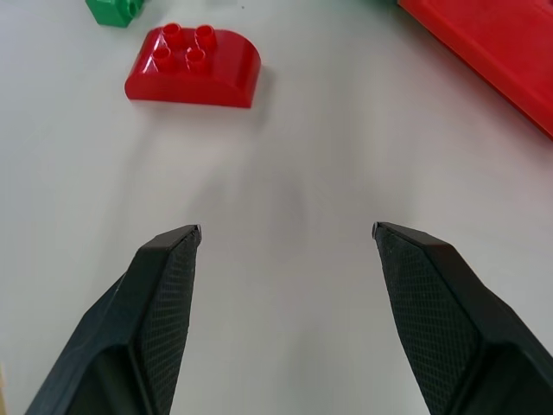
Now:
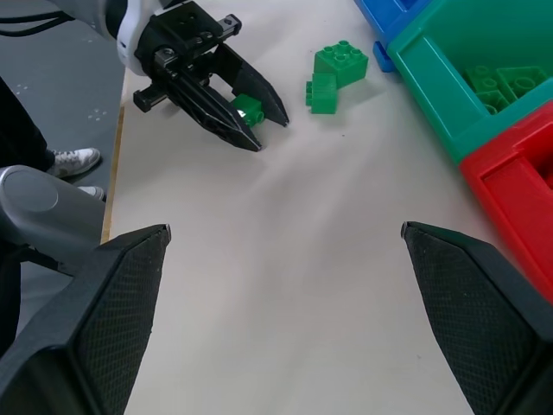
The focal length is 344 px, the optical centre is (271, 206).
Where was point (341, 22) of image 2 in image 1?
out of view
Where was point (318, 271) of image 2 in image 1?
[262, 172]
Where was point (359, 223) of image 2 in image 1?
[292, 106]
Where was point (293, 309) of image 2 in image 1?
[247, 223]
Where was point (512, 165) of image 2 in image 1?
out of view
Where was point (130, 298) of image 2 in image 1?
on the gripper
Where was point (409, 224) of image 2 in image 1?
on the gripper
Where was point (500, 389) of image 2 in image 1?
on the gripper
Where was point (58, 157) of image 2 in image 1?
out of view
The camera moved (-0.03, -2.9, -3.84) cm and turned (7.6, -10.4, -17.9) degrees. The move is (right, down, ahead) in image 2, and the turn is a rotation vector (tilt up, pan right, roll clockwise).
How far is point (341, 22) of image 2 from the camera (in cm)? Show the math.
In image 1: out of view, so can't triangulate
Depth ≈ 35.6 cm
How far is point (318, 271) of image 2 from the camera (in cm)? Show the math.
In image 1: (262, 172)
Lens distortion: small
Without the rotation = (262, 172) rotated by (-7.6, 10.4, 17.9) degrees = (328, 226)
Shift in y = 226 - 271 = -45 px
Pixels from centre = 226 - 206 = 20 px
Depth = (focal length × move down - pixels from centre × move ahead) / shift = (344 × (-2.9) - 20 × (-3.84)) / (-45) = (-997.6 - (-76.8)) / (-45) = -920.8 / (-45) = 20.5 cm
